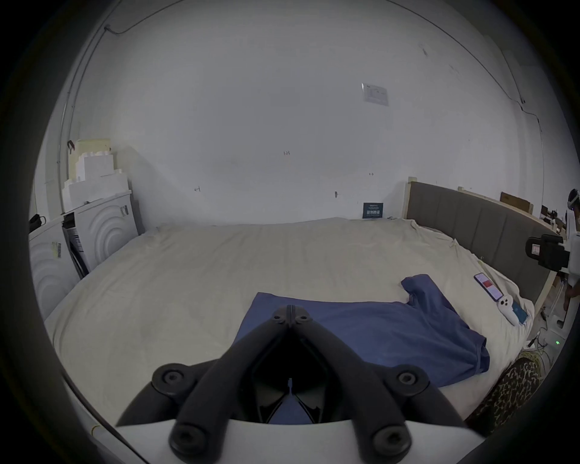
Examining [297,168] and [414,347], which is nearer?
[414,347]

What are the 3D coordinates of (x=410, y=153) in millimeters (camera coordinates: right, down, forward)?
(953, -630, 1053)

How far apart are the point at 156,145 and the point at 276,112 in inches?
37.30

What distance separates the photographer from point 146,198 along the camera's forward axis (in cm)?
106.5

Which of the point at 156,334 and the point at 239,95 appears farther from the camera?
the point at 239,95

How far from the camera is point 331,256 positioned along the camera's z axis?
678 mm

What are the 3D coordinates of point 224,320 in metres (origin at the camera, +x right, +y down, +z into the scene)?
(-0.167, 0.223, 0.374)

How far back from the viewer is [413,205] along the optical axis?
1.031 meters

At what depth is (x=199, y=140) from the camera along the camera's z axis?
3.159 feet

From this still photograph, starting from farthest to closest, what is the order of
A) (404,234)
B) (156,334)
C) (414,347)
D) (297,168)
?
(297,168) → (404,234) → (156,334) → (414,347)

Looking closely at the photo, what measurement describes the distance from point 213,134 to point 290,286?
108.1 centimetres

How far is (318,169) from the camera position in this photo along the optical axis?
1088mm

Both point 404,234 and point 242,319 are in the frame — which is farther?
point 404,234

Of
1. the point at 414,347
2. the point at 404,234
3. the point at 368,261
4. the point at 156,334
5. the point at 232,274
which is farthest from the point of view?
the point at 404,234

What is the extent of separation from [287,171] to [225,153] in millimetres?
435

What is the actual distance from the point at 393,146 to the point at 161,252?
5.420 ft

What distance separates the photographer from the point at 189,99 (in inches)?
32.97

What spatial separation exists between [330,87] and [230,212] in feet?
3.739

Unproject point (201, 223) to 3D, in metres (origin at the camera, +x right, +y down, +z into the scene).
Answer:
(-0.660, -0.066, 1.167)

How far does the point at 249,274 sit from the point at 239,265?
75mm

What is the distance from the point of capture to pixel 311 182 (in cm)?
111.6

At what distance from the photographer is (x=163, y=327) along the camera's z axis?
0.321 metres

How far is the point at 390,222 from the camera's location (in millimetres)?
1062
